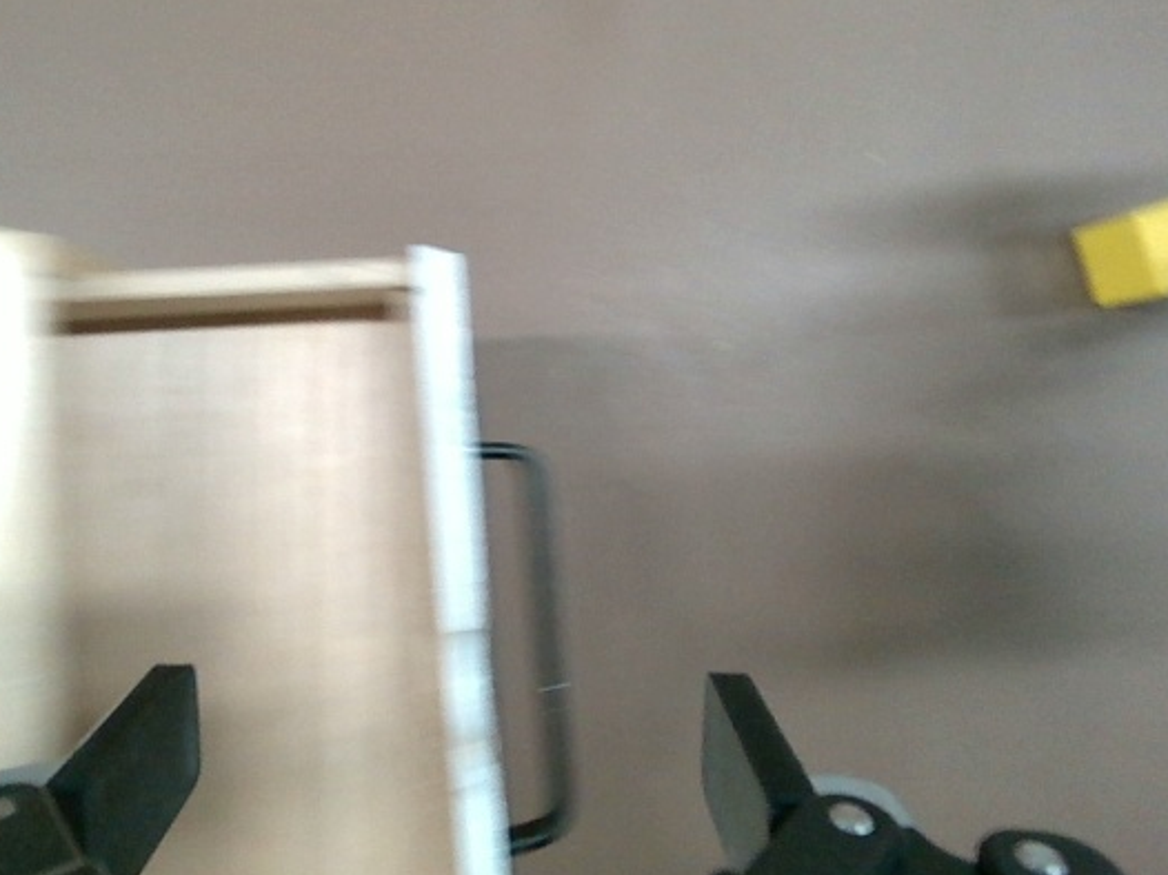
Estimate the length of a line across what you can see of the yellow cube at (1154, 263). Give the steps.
Actual size ~ 5.4 cm
Endpoints: (1139, 209), (1164, 297)
Size in pixels = sqrt((1164 - 1139)**2 + (297 - 209)**2) = 91 px
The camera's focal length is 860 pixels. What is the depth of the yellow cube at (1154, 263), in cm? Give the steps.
Depth = focal length * actual size / size in pixels = 860 * 5.4 / 91 = 51.0 cm
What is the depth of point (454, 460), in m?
0.286
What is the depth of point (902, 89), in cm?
53.4
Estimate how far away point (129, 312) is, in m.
0.321
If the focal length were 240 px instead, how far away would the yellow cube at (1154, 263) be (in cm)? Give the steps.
Depth = focal length * actual size / size in pixels = 240 * 5.4 / 91 = 14.2 cm
